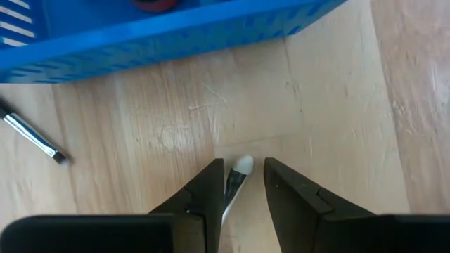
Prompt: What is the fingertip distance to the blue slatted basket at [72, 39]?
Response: Around 8.3 centimetres to the blue slatted basket.

